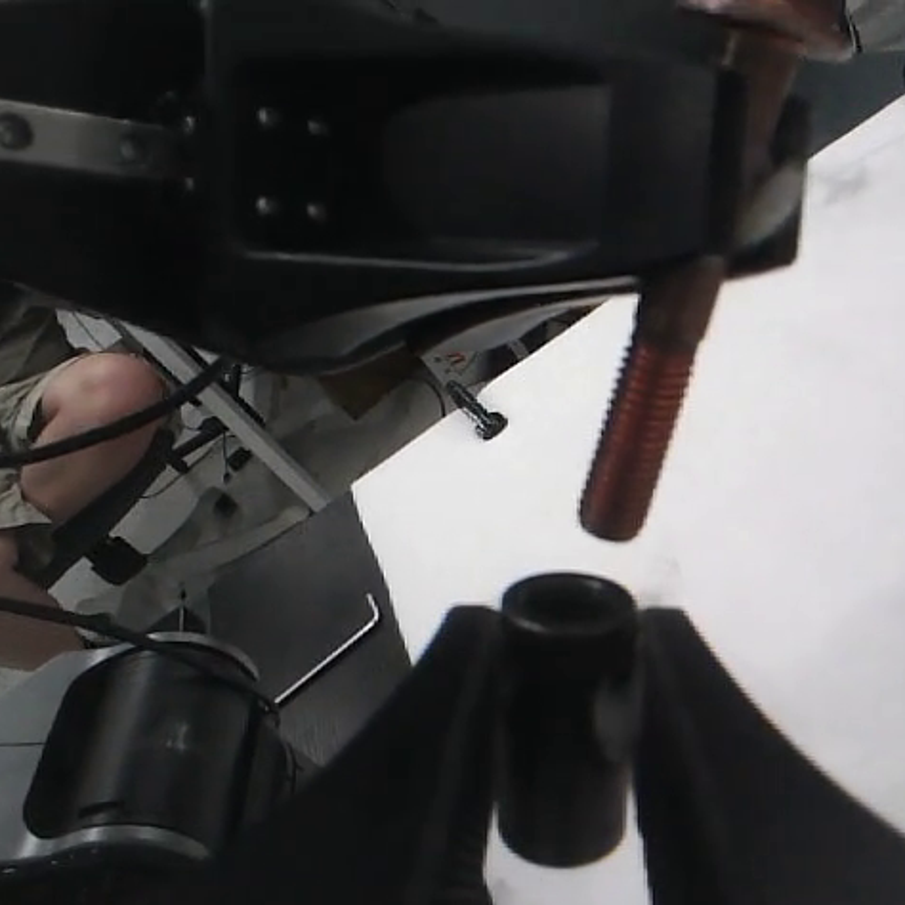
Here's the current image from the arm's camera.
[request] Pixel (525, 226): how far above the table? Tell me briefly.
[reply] Its height is 12.2 inches.
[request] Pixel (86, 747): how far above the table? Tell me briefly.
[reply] Its height is 6.4 inches.
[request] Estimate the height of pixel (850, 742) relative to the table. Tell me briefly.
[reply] It's 0.0 inches up.
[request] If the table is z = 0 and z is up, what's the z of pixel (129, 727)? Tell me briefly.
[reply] Its height is 6.2 inches.
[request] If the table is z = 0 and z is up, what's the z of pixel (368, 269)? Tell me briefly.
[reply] Its height is 12.3 inches.
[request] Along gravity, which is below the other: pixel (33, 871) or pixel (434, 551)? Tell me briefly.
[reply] Pixel (434, 551) is lower.
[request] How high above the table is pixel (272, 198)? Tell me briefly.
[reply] It's 12.6 inches up.
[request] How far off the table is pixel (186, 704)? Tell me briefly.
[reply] It's 5.8 inches up.
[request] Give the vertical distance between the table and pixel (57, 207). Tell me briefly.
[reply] It's 13.2 inches up.
